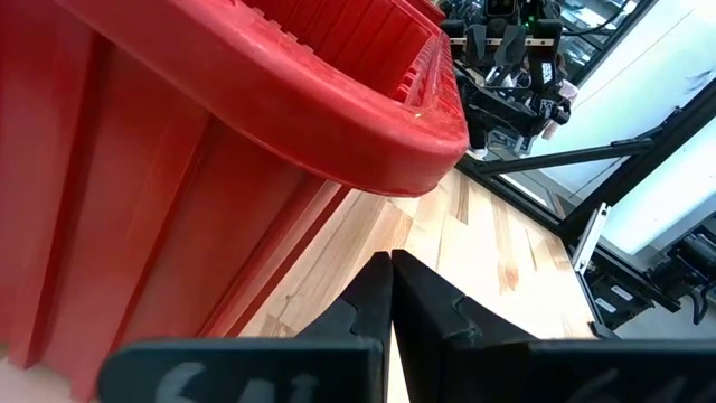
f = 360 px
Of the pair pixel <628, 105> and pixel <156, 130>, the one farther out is pixel <628, 105>.
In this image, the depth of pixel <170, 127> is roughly 10.6 centimeters.
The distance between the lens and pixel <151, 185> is 12.0 centimeters.
